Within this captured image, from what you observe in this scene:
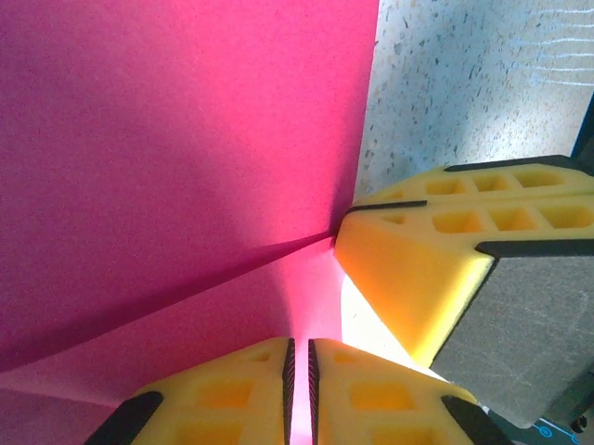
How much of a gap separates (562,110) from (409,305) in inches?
13.42

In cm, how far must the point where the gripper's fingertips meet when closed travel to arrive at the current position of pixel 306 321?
1.8

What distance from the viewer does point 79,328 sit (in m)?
0.061

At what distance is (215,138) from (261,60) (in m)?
0.018

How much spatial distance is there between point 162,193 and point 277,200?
2.9 cm

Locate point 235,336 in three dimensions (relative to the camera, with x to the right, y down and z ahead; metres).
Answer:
(-0.015, 0.028, 0.088)

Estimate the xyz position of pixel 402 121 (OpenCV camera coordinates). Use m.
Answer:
(0.035, -0.033, 0.120)

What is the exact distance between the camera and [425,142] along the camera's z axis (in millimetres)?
138

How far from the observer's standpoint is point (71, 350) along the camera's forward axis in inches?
2.38

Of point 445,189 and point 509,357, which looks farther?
point 445,189

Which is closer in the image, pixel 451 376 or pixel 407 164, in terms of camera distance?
pixel 451 376

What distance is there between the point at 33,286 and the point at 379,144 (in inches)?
3.76

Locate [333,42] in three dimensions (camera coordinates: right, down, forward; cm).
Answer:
(0.9, -4.2, 8.5)

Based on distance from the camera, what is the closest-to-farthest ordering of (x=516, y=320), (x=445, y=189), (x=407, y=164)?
(x=516, y=320) < (x=445, y=189) < (x=407, y=164)

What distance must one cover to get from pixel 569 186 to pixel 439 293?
4.7cm

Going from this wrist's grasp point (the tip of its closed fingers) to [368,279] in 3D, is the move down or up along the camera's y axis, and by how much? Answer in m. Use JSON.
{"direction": "up", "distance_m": 0.019}

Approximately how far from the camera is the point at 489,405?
3.55 inches

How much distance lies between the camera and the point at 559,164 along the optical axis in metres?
0.102

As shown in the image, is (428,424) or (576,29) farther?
(576,29)

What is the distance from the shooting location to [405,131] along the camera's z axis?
0.406ft

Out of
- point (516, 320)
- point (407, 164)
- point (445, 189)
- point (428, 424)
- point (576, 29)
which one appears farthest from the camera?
point (576, 29)

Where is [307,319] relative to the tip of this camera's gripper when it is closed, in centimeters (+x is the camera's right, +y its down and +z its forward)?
(0.2, -0.5, 1.7)

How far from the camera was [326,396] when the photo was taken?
0.205 feet

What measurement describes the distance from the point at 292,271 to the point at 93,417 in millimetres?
54

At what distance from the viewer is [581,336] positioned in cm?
7.4

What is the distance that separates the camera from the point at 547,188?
0.300 feet

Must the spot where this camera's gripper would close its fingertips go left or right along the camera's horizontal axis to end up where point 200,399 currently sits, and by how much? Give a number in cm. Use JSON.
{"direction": "left", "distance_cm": 1.9}
